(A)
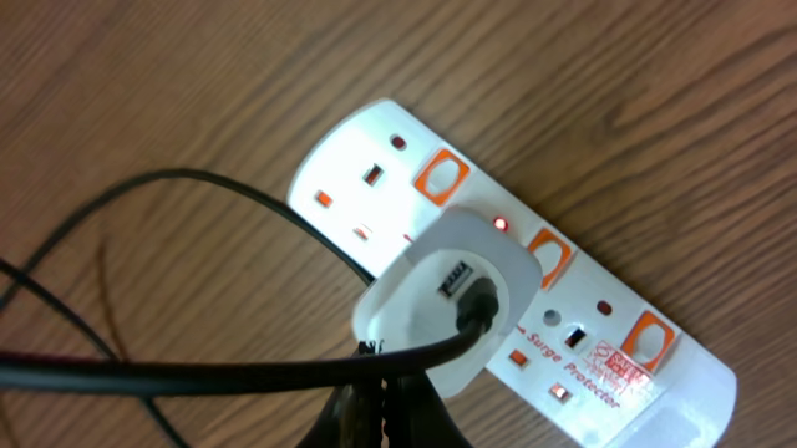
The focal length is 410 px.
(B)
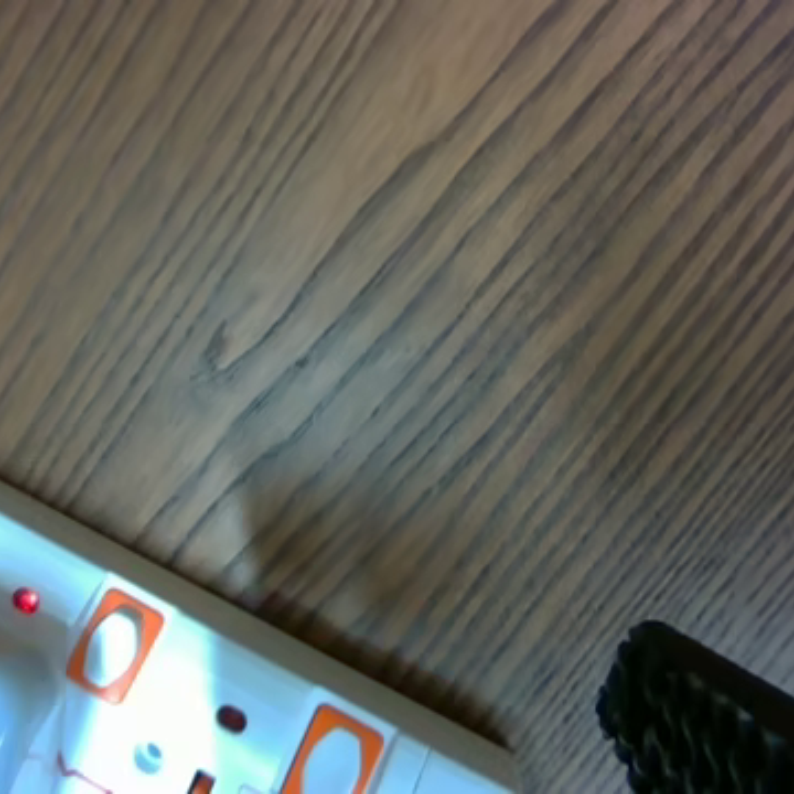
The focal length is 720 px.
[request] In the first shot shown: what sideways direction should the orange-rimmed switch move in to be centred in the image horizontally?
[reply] left
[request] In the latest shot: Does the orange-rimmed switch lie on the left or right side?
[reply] left
